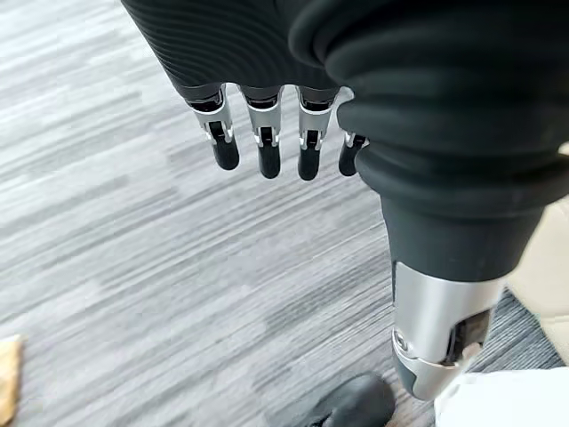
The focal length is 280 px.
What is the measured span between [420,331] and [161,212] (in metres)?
0.526

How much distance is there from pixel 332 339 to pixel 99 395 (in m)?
0.352

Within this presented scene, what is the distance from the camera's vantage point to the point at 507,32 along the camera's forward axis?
0.116ft

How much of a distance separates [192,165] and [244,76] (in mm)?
507

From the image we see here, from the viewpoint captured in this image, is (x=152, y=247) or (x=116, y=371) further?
(x=152, y=247)

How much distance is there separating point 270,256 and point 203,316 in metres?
0.142

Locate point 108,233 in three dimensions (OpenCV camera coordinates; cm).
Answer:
(-33.0, 0.8, 50.0)

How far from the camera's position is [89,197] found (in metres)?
0.533

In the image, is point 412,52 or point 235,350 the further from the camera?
point 235,350

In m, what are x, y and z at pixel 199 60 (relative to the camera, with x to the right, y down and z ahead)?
(-0.028, -0.051, 0.085)

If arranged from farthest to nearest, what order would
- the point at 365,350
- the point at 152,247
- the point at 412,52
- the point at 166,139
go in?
the point at 166,139
the point at 152,247
the point at 365,350
the point at 412,52

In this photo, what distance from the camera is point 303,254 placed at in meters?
0.471

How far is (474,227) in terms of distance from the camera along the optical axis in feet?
0.153

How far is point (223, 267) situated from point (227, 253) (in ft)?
0.078

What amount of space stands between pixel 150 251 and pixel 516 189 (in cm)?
52.4

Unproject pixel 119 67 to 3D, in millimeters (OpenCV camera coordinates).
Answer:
(-421, -397, 681)

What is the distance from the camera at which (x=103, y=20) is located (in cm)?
75.7

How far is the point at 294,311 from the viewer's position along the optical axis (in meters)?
0.435

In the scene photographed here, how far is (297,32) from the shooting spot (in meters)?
0.053

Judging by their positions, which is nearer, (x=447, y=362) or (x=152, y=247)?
(x=447, y=362)

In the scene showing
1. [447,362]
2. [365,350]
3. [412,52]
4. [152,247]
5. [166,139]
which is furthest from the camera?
[166,139]

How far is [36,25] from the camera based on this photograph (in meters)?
0.770

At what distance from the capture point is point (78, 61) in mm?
698
